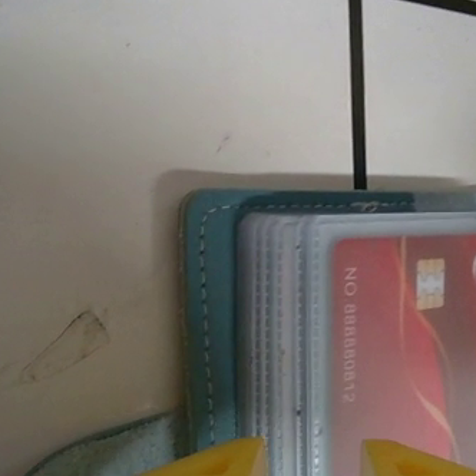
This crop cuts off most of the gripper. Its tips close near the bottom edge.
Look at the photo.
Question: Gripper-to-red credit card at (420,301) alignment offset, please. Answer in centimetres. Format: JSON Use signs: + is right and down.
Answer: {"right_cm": 2.3, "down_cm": -1.0}

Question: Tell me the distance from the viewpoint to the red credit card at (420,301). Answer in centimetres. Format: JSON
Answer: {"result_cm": 12.2}

